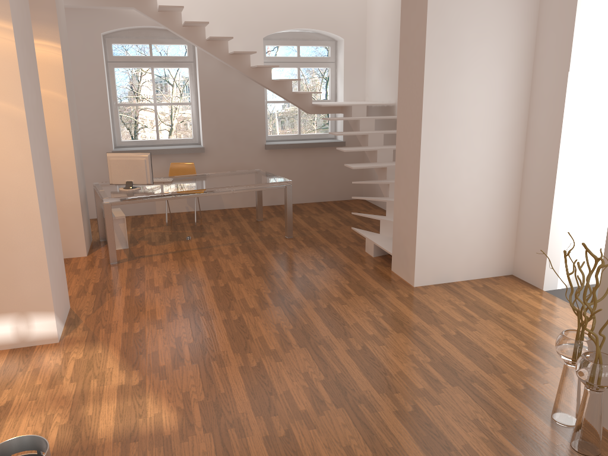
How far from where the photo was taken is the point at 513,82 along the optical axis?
4858 mm

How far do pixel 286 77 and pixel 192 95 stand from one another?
105 inches

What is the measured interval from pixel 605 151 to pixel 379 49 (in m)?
4.09

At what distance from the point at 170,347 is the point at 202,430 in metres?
1.09

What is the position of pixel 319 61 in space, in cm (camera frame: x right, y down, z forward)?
(26, -272, 860)

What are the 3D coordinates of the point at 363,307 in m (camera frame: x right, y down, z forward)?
(0.52, 0.70, 4.66)

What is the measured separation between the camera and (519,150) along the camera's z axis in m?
5.06

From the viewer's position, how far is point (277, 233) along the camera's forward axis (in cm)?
699

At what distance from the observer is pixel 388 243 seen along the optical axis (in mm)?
5895

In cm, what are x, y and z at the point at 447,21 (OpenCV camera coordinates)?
(124, -178, 453)

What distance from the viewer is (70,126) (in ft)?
18.9

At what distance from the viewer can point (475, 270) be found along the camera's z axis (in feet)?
17.3

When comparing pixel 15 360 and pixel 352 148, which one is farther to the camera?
pixel 352 148

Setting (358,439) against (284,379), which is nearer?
(358,439)

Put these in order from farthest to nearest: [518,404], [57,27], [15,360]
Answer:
[57,27] > [15,360] > [518,404]

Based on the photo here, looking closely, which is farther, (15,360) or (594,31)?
(594,31)

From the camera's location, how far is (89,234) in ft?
21.4

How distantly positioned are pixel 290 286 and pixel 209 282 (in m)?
0.82

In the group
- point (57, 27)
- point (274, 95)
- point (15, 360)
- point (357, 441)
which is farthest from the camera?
point (274, 95)

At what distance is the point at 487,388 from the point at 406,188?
7.27 ft

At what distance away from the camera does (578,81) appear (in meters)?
4.53

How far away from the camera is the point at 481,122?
16.0ft

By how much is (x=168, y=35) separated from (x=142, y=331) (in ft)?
17.2
